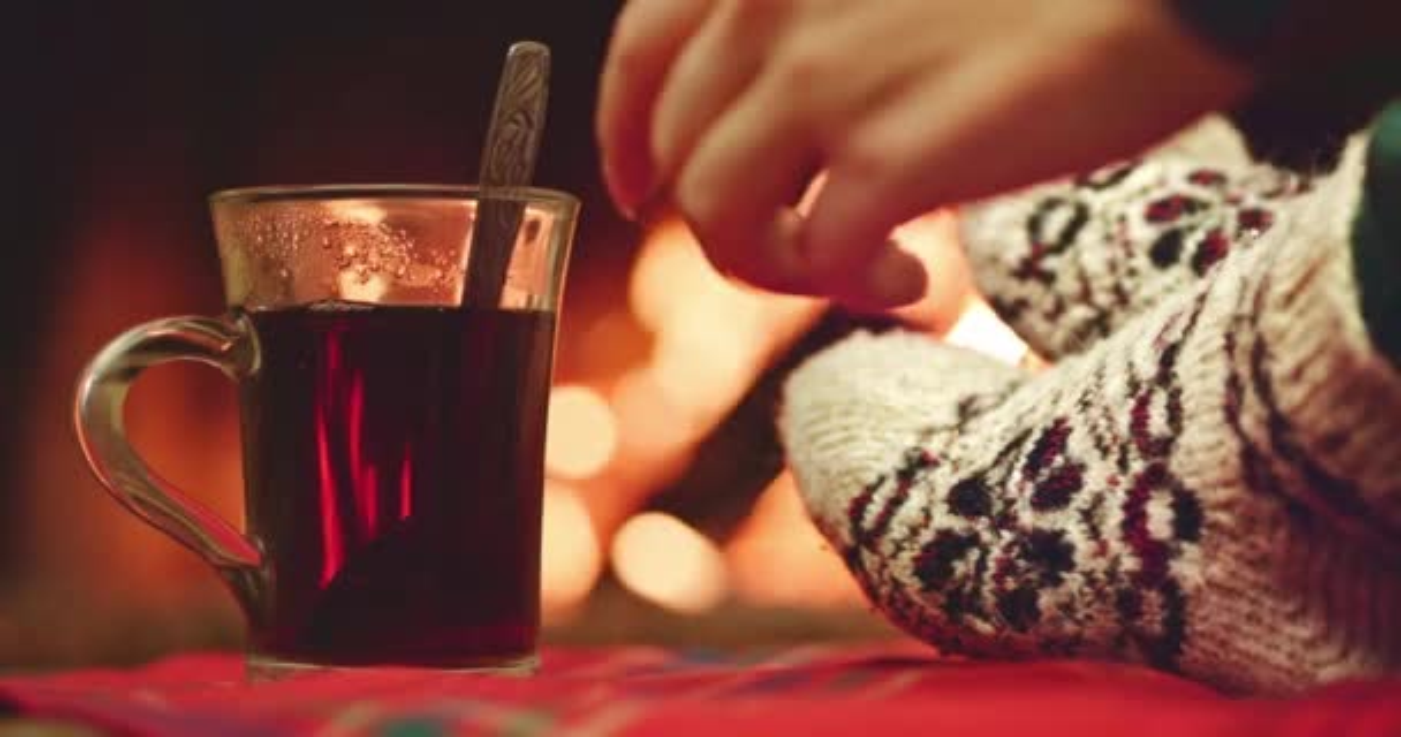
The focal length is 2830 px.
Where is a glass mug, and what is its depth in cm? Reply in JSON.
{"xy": [365, 424], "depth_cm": 63.6}
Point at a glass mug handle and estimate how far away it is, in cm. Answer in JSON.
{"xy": [134, 470], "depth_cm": 66.2}
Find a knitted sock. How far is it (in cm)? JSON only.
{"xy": [1116, 240], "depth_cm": 73.9}
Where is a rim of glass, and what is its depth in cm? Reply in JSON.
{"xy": [390, 194], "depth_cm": 64.8}
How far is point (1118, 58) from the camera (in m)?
0.452
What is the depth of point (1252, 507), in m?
0.550
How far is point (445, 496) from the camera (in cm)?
63.5
